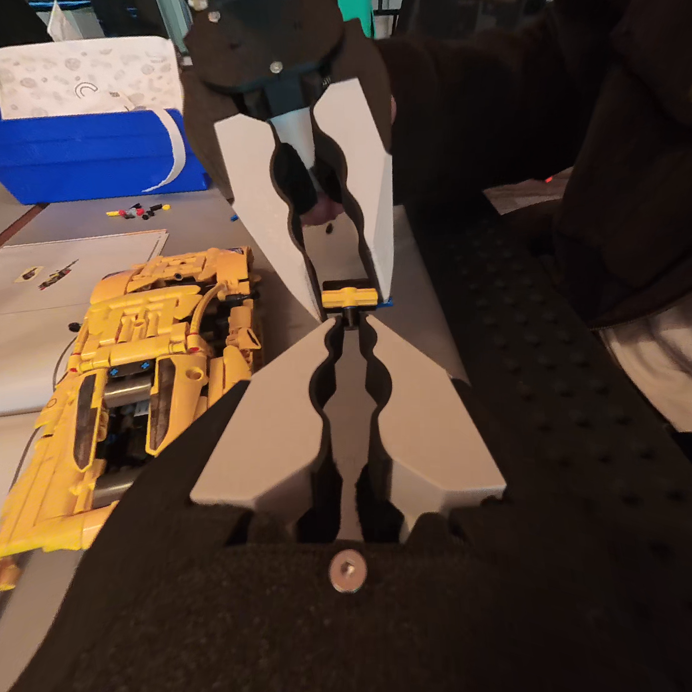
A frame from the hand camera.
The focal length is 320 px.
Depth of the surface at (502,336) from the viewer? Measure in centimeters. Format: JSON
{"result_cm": 23.8}
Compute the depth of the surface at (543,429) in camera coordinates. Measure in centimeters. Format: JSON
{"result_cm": 18.8}
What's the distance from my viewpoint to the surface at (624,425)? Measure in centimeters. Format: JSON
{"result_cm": 18.5}
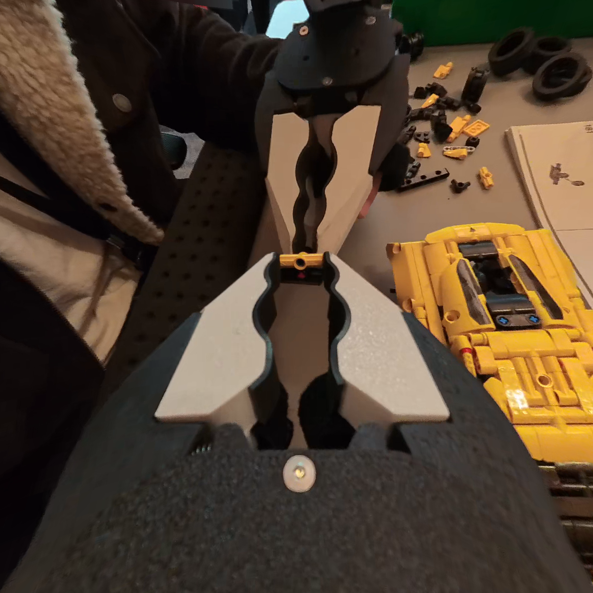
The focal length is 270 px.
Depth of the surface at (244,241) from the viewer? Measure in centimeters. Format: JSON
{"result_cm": 28.3}
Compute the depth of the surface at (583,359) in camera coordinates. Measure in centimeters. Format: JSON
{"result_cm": 13.8}
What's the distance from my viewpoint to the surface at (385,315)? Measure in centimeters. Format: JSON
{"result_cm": 9.2}
